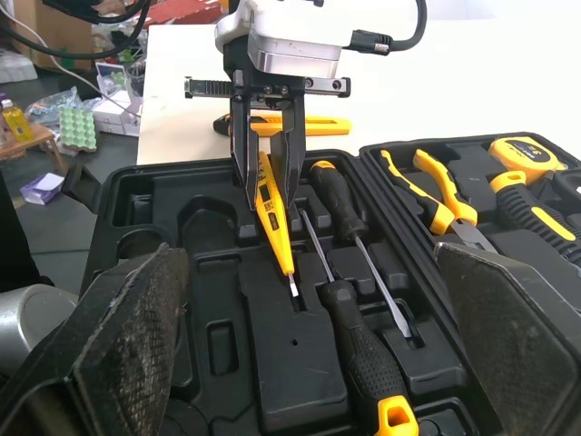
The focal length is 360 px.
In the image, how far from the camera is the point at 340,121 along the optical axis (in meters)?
0.386

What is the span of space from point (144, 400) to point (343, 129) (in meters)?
0.347

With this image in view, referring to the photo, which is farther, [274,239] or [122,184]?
[122,184]

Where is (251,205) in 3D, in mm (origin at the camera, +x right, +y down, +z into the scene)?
(-27, -9, 239)

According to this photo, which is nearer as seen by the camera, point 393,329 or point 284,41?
point 284,41

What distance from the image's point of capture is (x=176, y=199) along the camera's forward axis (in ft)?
0.830

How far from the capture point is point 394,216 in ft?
0.783

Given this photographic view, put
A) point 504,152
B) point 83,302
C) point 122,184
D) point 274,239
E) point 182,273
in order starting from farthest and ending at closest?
point 504,152, point 122,184, point 274,239, point 182,273, point 83,302

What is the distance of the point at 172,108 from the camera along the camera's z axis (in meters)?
0.407

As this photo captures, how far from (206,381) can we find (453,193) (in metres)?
0.209

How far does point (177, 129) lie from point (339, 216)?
8.54 inches

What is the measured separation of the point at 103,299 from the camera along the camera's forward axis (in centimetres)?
6.5

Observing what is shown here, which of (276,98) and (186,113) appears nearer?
(276,98)

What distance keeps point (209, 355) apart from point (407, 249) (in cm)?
12.9

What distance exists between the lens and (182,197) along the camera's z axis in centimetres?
25.4

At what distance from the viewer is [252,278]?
8.04 inches

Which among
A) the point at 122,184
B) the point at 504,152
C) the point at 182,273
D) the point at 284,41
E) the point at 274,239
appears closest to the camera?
the point at 182,273

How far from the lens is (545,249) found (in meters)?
0.223

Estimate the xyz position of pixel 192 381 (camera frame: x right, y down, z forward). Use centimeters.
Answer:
(-4.5, 7.5, 16.3)

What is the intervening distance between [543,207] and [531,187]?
1.41 inches

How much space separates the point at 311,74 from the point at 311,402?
0.503 ft

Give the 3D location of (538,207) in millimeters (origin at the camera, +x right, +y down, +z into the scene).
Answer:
(176, -9, 250)

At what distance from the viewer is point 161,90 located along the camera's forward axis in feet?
1.453
